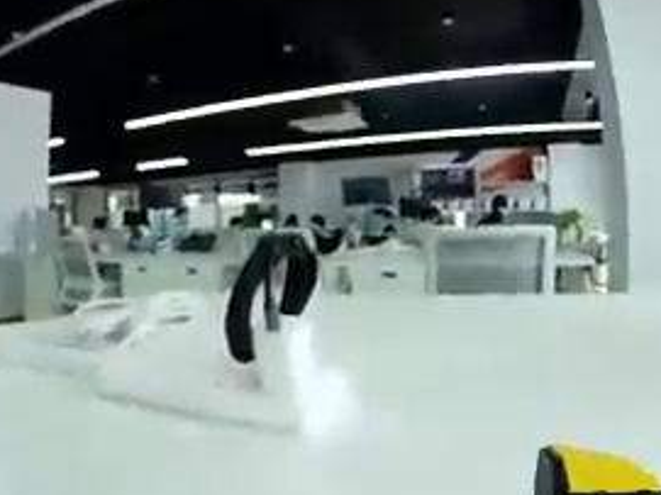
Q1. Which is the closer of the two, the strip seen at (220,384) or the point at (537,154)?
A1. The strip seen at (220,384)

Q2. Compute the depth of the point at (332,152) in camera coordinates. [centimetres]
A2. Around 544.2 centimetres

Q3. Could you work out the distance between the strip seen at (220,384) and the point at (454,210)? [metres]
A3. Around 5.219 metres

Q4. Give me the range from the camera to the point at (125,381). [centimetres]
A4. Around 39.7 centimetres

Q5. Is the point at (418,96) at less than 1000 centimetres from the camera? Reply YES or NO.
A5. YES

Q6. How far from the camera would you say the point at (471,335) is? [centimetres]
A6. Around 69.5 centimetres

